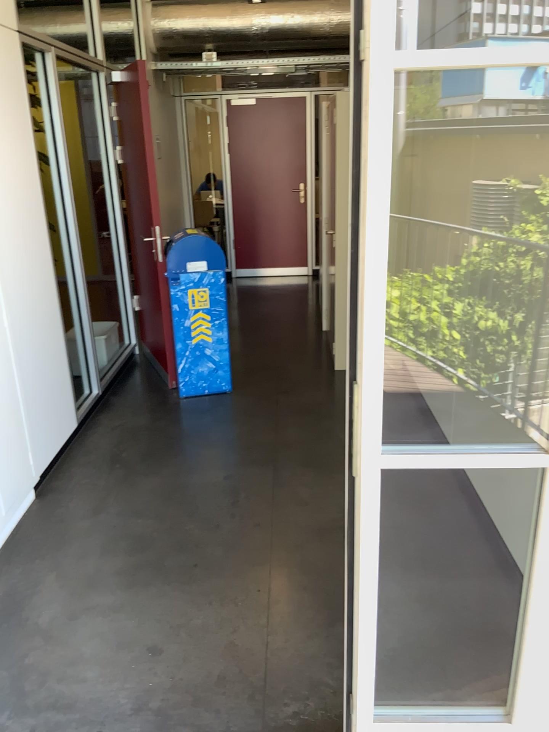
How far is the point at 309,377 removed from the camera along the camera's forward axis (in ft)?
14.3

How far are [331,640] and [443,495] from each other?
39.7 inches

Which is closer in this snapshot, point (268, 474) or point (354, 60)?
point (354, 60)

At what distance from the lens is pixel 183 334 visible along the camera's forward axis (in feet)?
13.3

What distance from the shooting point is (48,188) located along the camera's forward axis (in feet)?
10.6

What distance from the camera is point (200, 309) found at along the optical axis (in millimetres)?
3947

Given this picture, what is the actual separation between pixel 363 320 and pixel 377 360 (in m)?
0.09

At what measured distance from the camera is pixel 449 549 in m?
2.45

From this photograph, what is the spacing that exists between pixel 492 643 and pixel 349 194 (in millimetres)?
1627

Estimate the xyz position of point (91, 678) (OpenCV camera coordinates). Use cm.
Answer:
(-58, 102, 196)

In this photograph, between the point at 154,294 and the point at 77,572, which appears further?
the point at 154,294

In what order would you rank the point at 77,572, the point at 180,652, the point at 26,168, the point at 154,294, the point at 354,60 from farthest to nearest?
the point at 154,294
the point at 26,168
the point at 77,572
the point at 180,652
the point at 354,60

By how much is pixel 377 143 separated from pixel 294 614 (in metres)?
1.71

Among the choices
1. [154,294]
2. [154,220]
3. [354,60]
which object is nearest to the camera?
[354,60]

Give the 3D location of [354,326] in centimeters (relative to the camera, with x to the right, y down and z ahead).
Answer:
(16, -6, 121)

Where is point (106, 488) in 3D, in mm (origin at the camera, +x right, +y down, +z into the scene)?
(-830, 649, 3029)

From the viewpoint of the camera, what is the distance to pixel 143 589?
234 cm

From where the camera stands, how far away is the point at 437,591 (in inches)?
87.4

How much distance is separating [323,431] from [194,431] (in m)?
0.76

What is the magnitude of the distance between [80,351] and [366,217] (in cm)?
285

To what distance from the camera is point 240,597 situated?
89.8 inches

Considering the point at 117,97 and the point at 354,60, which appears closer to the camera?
the point at 354,60

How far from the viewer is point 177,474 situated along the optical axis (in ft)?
10.4
